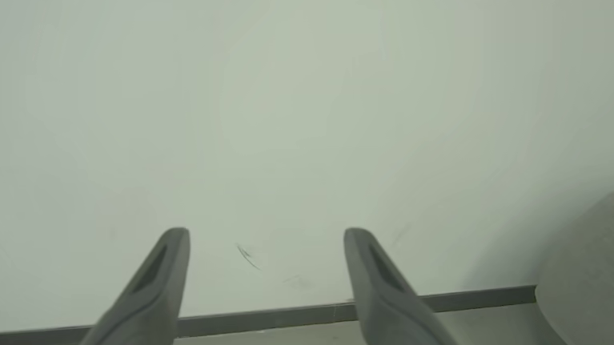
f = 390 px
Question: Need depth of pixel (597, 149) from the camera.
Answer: around 64.2 centimetres

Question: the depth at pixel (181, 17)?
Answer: around 45.1 centimetres

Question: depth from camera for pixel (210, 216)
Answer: around 58.8 centimetres

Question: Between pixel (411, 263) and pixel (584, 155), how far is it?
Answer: around 32.1 centimetres

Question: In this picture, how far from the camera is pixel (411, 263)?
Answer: around 70.0 centimetres

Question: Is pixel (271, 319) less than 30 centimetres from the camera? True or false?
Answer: false

